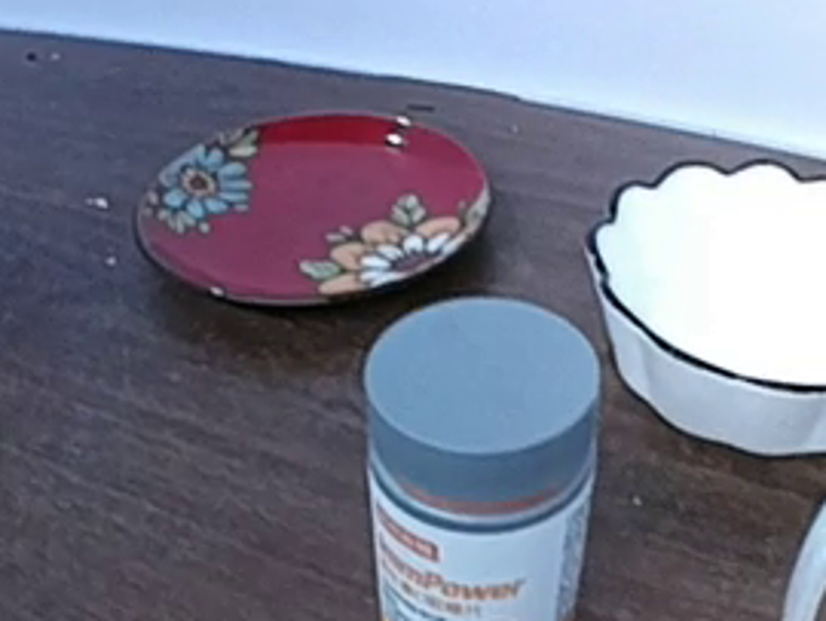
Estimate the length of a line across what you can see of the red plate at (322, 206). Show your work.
Real span ≈ 15.5 cm
Edges: (139, 209), (487, 209)
Span in pixels = 487 − 139 = 348 px
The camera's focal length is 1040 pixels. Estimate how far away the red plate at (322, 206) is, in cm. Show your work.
Distance = focal length × real span / span in pixels = 1040 × 15.5 / 348 = 46.3 cm
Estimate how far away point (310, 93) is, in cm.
59.1
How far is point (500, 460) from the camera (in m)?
0.204
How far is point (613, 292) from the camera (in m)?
0.341
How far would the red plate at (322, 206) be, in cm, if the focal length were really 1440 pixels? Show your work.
Distance = focal length × real span / span in pixels = 1440 × 15.5 / 348 = 64.1 cm
